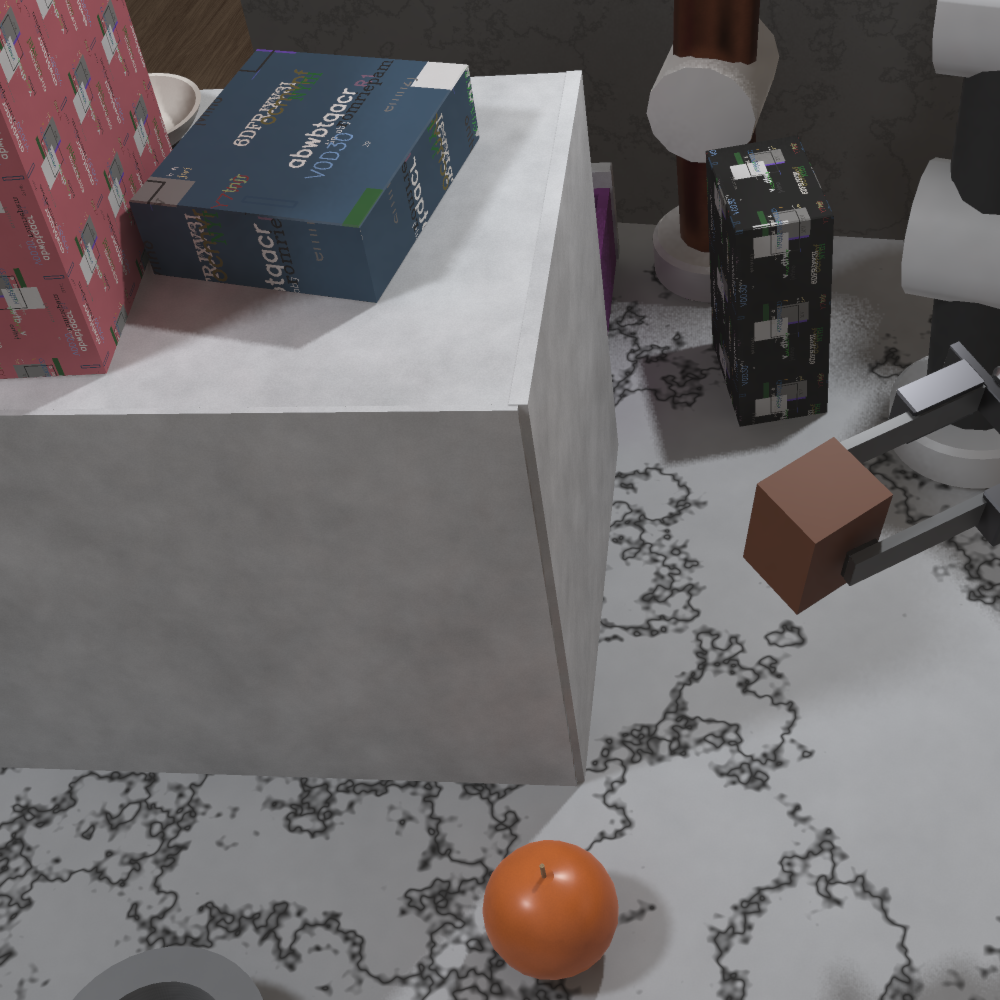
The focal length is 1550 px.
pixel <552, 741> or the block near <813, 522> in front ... the block near <813, 522>
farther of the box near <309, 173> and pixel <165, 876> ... pixel <165, 876>
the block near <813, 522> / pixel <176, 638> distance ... 37.8 cm
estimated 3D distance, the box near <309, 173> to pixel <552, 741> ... 34.0 cm
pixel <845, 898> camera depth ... 83.2 cm
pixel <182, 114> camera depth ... 89.8 cm
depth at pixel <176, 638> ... 84.7 cm
